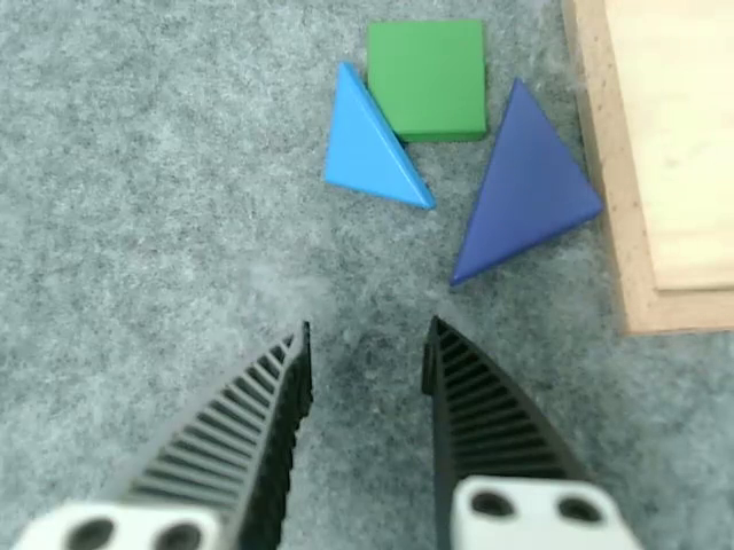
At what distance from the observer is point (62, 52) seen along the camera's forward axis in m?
0.180

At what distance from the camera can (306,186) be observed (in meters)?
0.162

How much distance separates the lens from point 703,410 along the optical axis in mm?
142

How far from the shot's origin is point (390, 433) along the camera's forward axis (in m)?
0.143

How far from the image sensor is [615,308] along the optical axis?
5.78 inches

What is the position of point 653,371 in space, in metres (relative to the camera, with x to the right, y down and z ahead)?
(0.080, 0.025, 0.145)

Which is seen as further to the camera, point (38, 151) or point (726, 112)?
point (38, 151)

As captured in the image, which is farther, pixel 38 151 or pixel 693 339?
pixel 38 151

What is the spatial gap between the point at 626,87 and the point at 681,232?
0.153 feet

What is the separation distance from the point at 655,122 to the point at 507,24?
0.056m

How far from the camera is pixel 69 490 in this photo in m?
0.149

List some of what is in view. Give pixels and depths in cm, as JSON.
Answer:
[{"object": "dark blue triangle", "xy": [526, 190], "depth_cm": 14.9}]

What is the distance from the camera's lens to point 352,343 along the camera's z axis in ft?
0.490

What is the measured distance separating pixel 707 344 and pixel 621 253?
3.5cm

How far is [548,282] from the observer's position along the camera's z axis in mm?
150

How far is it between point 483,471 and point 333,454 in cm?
6.7

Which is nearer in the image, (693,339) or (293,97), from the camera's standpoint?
(693,339)

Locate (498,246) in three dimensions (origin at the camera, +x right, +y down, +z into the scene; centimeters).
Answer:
(3.7, -1.0, 14.6)
